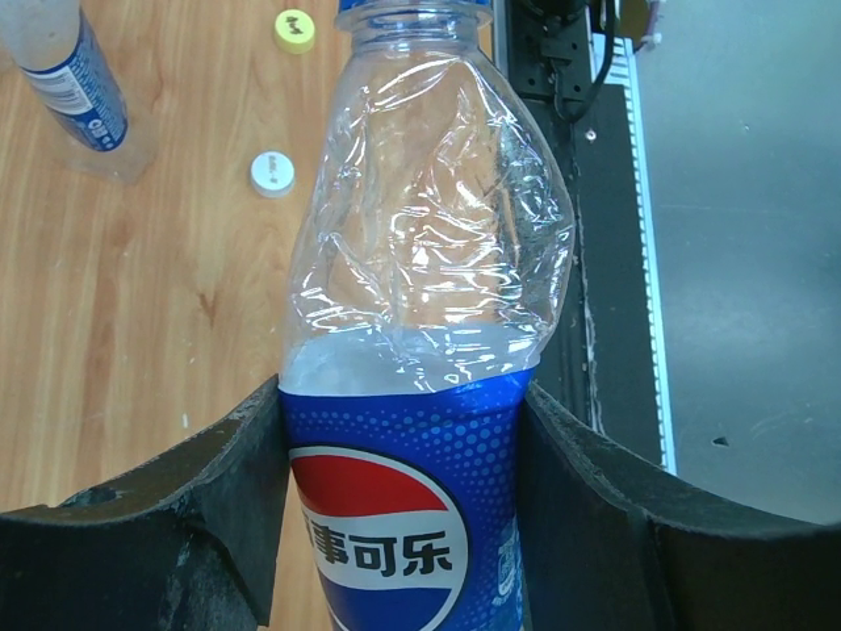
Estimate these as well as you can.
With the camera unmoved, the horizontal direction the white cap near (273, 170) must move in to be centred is right.
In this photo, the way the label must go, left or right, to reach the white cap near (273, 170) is right.
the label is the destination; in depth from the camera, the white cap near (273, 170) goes closer
